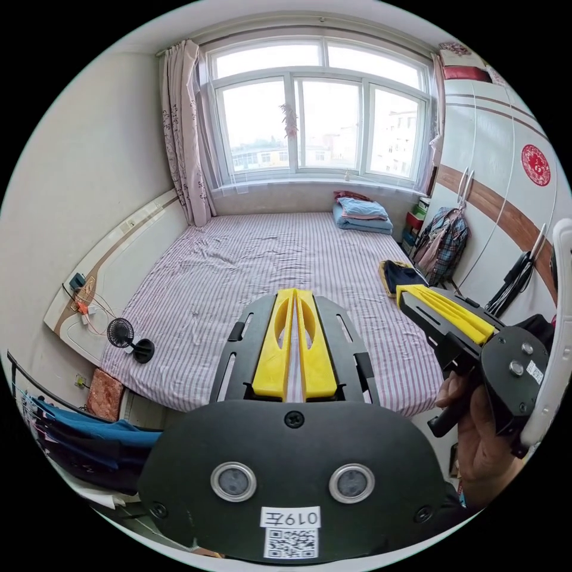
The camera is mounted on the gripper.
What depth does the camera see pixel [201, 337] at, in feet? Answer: about 3.4 feet
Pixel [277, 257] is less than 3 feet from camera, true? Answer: no
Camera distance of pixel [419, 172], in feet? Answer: about 5.8 feet
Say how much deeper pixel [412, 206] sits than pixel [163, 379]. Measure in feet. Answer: about 4.1 feet
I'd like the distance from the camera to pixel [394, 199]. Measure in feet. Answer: about 6.6 feet
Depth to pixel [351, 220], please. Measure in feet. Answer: about 5.9 feet
